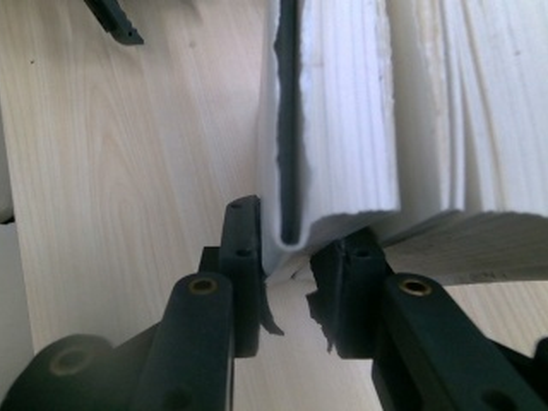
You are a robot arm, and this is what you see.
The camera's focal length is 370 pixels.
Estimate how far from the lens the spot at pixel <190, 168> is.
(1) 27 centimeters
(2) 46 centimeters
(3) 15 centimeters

1

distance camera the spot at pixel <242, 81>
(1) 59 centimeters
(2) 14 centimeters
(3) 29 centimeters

3

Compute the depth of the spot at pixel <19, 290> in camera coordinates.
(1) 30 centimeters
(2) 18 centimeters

1

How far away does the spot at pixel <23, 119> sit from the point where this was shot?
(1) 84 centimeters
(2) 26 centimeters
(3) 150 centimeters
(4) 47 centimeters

2

